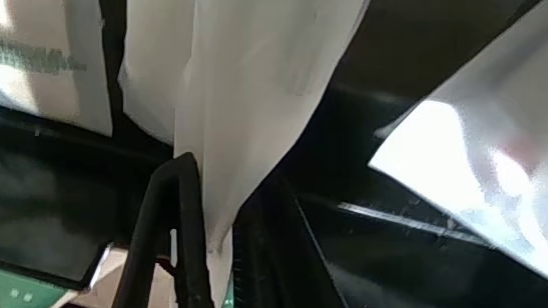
Find out if pixel (4, 260) is farther than 8.1 centimetres from the camera Answer: Yep.
Has pixel (445, 252) got more than 30 centimetres of space between it and the camera? Answer: Nope.
Give me the range from the camera to pixel (131, 89). Use centimeters. Answer: 14.6 centimetres.
How far from pixel (131, 89) is pixel (4, 260)? Use centimeters. Answer: 5.5 centimetres.
Guess how far pixel (504, 178) is from the lens. Use centimeters. Answer: 13.5 centimetres.
